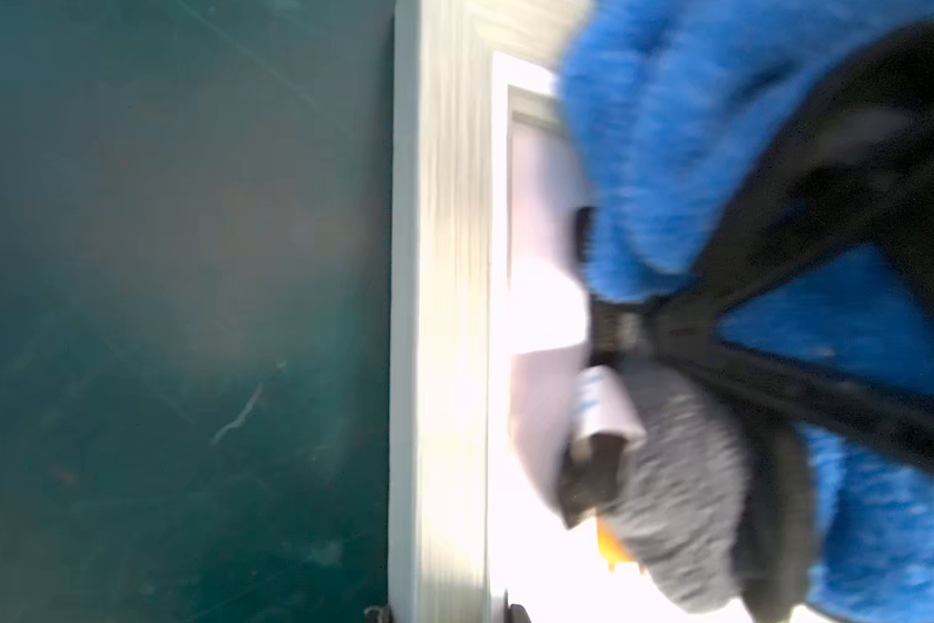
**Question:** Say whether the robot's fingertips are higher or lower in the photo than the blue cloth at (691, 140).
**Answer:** Lower.

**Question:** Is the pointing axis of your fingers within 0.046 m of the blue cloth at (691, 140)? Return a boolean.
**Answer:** False

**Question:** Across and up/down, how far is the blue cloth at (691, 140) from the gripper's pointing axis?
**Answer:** Right: 4.4 cm / up: 8.8 cm.

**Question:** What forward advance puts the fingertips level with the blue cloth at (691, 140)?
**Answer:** Roughly 2.0 cm.

